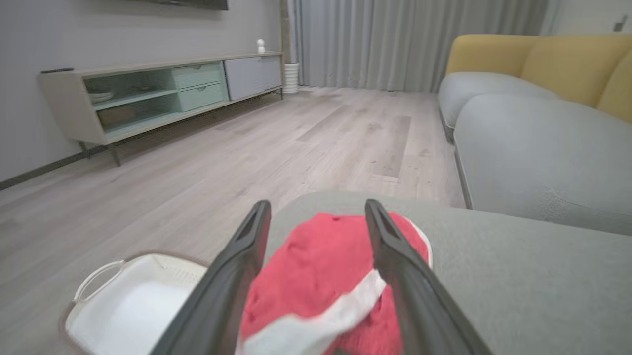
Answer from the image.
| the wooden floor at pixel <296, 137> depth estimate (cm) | 172.7 |
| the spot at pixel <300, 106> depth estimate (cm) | 257.5 |
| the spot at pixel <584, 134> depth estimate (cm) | 65.7 |
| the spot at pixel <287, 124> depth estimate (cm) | 200.7 |
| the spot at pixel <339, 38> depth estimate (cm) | 333.7 |
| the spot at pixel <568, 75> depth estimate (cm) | 137.8 |
